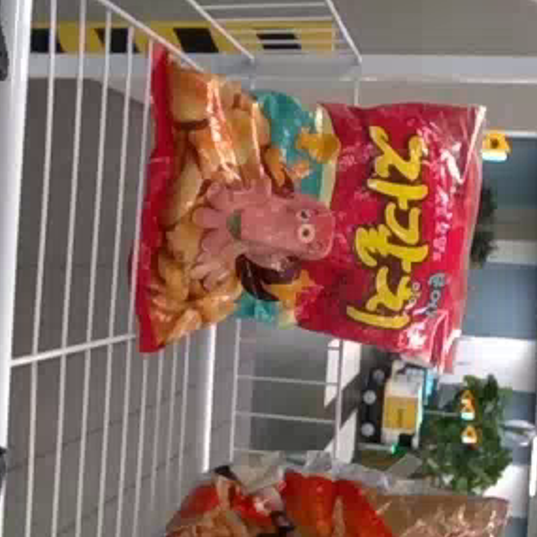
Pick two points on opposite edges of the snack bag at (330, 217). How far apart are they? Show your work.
Real span ≈ 20.8 cm
Endpoints: (146, 201), (471, 230)
Apparent span = √((471 - 146)² + (230 - 201)²) = 326 px
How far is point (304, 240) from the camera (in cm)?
41.7
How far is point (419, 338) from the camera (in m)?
0.47
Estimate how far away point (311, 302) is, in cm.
45.0
